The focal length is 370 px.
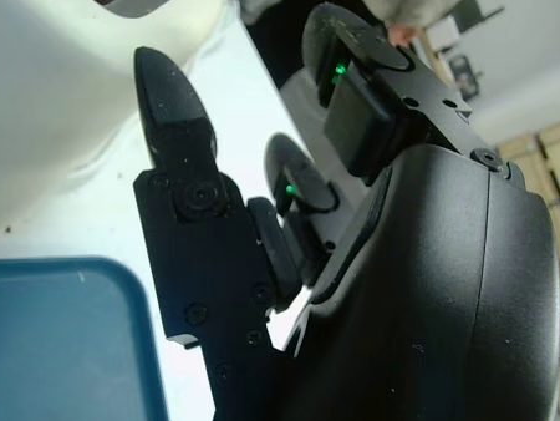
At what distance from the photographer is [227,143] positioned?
0.418 metres

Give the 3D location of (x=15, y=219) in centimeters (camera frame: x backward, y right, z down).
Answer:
(-21.6, -15.0, 0.6)

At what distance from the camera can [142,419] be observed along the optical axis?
23.0 cm

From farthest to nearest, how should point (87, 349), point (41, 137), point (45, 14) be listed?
point (87, 349) > point (41, 137) > point (45, 14)

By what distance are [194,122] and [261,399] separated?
6.1 cm

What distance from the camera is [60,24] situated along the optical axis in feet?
0.344

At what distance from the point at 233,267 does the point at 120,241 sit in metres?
0.223

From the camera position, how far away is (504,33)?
2.593m

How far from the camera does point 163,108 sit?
0.295 ft

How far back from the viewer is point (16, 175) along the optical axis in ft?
0.533

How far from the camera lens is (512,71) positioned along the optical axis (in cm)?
260.7

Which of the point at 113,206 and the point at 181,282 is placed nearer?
the point at 181,282

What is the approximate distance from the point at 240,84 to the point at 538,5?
291.6 centimetres

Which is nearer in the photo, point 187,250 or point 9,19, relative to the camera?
point 187,250

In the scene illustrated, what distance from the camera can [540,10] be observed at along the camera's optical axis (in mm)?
2474

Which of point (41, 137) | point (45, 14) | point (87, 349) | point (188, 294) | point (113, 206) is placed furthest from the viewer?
point (113, 206)

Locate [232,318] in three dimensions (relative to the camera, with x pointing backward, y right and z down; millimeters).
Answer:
(-69, -9, 20)

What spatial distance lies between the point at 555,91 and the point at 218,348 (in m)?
3.035

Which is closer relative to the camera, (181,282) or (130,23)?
(181,282)

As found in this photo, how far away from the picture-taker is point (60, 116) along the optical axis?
13.3cm

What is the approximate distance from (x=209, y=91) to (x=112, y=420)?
0.331 m

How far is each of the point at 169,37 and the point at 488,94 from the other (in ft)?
10.152

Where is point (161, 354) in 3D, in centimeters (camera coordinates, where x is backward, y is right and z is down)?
(-26.1, -8.4, 10.1)
